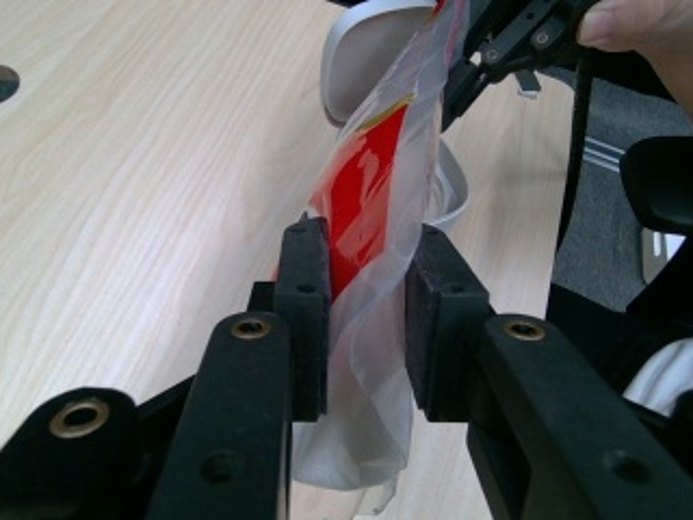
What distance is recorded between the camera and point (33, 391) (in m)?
0.30

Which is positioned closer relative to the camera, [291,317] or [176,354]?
[291,317]

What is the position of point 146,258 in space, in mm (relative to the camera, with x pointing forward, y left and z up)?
(348, 152, 1)

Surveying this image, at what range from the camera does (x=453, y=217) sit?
276mm

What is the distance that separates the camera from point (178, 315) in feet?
1.09

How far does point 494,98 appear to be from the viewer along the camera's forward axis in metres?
0.48

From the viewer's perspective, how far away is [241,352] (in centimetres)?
7.0

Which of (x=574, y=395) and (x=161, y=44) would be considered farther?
(x=161, y=44)

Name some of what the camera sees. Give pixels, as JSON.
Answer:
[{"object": "film", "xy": [380, 196]}]

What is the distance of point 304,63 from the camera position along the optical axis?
0.46 m

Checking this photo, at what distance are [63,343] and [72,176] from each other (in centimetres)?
14.0

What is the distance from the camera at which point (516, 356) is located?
0.07 m

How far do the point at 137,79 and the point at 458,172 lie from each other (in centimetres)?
31.3

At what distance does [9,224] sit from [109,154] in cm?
9.3

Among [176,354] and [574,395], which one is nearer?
[574,395]

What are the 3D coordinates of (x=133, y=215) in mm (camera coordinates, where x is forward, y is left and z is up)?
(362, 168, 35)

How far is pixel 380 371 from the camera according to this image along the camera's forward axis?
9.8cm

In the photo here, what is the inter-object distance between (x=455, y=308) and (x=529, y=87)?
47.4 centimetres
